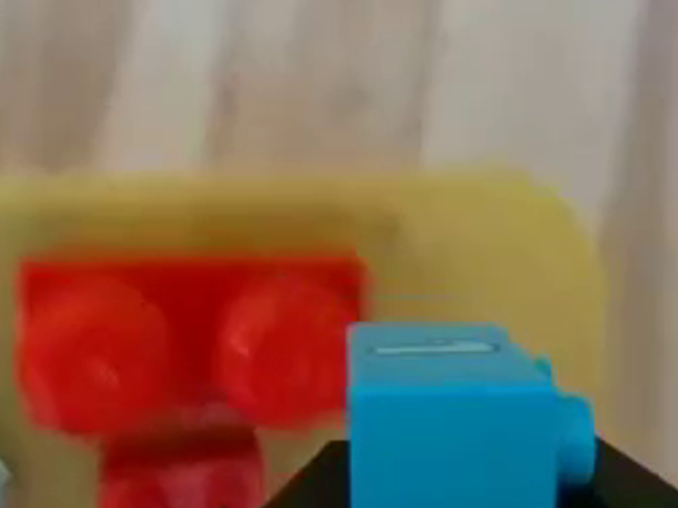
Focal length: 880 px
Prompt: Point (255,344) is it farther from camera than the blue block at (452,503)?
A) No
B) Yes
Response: B

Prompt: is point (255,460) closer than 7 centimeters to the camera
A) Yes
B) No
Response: B

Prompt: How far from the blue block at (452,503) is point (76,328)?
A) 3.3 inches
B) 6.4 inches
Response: A

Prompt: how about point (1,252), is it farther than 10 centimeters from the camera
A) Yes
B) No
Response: A

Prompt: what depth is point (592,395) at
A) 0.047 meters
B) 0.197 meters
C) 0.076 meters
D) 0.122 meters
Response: B

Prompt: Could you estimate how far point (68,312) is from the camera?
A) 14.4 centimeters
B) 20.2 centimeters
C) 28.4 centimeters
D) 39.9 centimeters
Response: A

